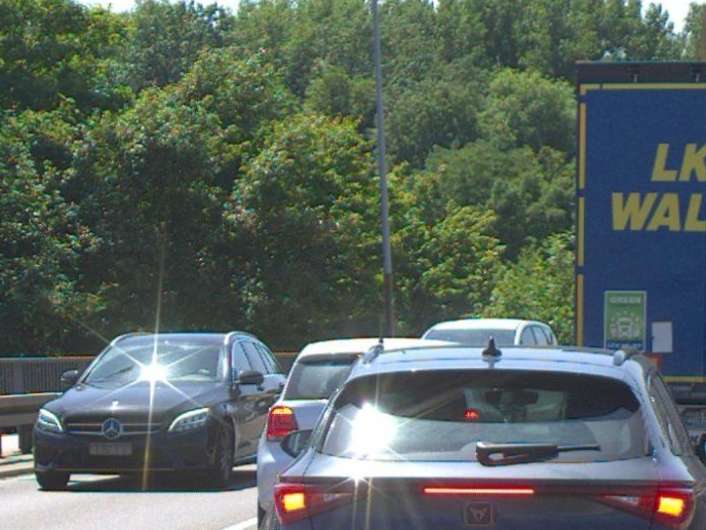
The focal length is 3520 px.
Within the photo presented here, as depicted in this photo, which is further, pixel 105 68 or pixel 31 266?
pixel 105 68

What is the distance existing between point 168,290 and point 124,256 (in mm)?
1275

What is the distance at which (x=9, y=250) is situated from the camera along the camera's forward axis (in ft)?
205

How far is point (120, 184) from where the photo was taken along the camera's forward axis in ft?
207

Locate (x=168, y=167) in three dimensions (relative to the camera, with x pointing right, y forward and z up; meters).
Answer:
(-3.23, 61.89, 1.69)

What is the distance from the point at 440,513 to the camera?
12.0 meters

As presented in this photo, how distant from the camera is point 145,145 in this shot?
204ft

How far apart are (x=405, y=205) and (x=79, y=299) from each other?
9491mm

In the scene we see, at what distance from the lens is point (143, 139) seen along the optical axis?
62.0 metres

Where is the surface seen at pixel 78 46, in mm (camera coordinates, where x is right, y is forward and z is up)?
(-5025, 64437, 3965)

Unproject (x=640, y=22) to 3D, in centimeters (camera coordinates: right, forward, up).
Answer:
(277, 3417, 232)

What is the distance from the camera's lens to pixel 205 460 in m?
32.5

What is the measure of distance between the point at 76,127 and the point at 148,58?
819 centimetres

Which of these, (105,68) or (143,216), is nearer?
(143,216)

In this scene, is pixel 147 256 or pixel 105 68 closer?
pixel 147 256

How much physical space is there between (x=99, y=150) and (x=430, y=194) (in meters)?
6.63

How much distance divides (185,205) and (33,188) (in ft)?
13.2

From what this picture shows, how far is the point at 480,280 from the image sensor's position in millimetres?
75816

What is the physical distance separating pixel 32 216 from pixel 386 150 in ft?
24.5

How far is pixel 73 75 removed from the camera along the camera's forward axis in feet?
225

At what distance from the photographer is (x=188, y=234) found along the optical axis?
2430 inches
